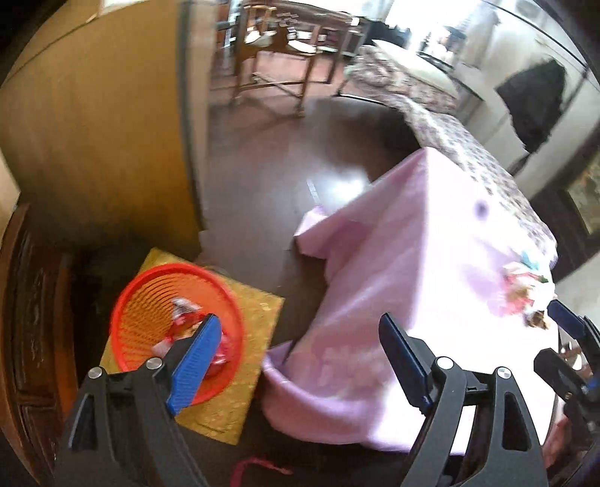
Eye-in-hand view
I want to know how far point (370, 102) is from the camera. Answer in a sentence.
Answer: The camera is 64.5 in from point (370, 102).
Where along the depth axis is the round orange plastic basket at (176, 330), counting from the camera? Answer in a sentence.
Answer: That's 14.8 in.
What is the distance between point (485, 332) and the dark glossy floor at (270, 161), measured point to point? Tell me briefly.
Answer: Straight line: 39.8 in.
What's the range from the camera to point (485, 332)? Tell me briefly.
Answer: Approximately 8.2 in.
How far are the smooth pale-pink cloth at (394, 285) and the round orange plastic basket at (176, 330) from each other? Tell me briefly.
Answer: About 15.0 in, straight-line.
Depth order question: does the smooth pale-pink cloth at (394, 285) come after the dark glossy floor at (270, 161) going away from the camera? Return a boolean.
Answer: false
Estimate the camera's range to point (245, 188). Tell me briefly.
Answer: About 34.9 in from the camera.
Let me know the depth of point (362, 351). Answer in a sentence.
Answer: The camera is 8.8 in from point (362, 351).
